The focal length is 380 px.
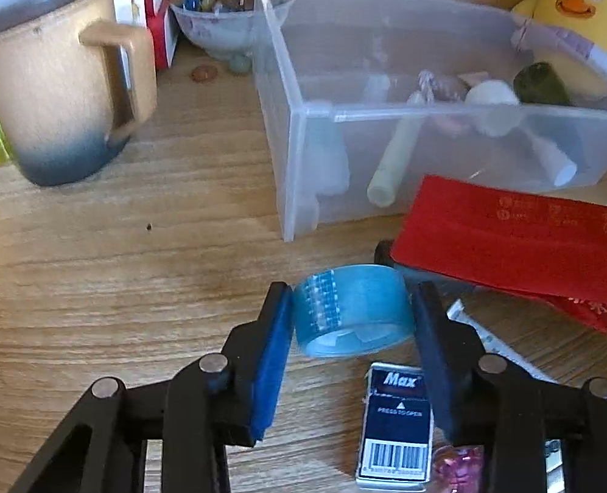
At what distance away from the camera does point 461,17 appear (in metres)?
0.245

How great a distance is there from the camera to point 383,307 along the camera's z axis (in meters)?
0.106

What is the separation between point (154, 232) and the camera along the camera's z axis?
182 mm

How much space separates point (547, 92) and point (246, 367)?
29.2 centimetres

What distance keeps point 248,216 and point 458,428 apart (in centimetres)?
15.0

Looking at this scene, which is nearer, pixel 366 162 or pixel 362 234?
pixel 366 162

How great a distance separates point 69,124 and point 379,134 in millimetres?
155

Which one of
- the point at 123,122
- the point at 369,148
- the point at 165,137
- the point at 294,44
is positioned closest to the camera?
the point at 369,148

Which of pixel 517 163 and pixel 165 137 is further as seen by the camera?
pixel 165 137

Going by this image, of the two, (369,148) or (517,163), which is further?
(517,163)

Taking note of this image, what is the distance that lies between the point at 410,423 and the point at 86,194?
20.2 cm

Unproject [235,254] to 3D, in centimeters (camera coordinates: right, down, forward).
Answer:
(-3.3, 0.4, 17.9)

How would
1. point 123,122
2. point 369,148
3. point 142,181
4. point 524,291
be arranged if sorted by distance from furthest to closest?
point 142,181 → point 123,122 → point 369,148 → point 524,291

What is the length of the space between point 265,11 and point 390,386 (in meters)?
0.191

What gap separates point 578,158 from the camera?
191mm

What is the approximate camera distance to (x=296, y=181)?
0.152 m

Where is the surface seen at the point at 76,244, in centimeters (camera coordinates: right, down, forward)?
(-12.1, 0.3, 17.3)

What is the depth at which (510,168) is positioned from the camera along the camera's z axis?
0.607ft

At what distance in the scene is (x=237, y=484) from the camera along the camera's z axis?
0.120m

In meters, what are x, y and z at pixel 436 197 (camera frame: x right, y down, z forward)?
(0.059, -0.021, 0.158)

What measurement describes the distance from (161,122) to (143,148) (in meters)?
0.028

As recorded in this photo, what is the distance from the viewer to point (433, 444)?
130mm

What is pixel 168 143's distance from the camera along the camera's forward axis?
0.220 metres
